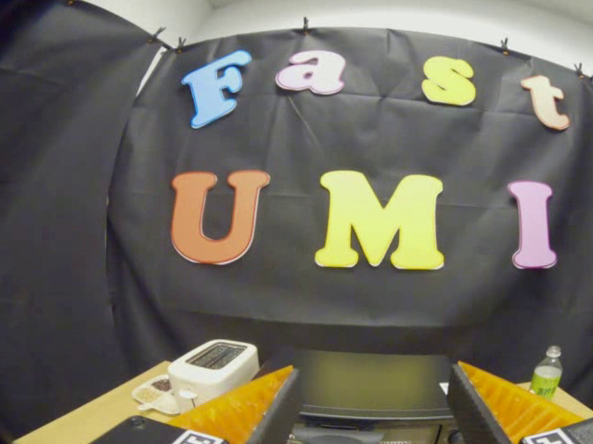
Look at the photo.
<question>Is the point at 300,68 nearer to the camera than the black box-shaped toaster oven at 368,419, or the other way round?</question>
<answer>The black box-shaped toaster oven at 368,419</answer>
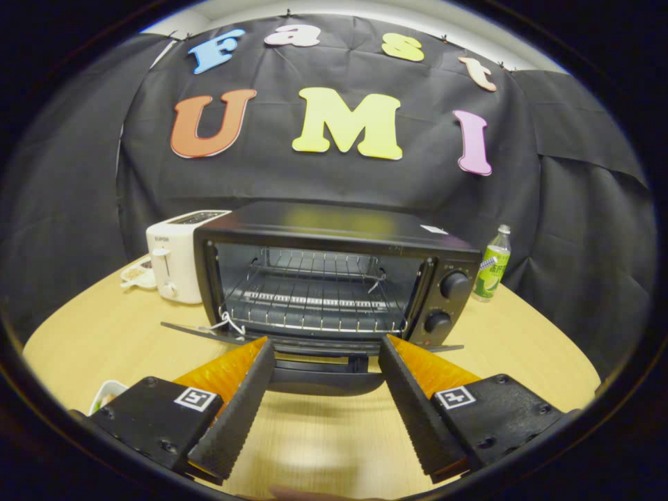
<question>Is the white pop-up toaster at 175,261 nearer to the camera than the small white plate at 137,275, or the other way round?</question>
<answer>The white pop-up toaster</answer>
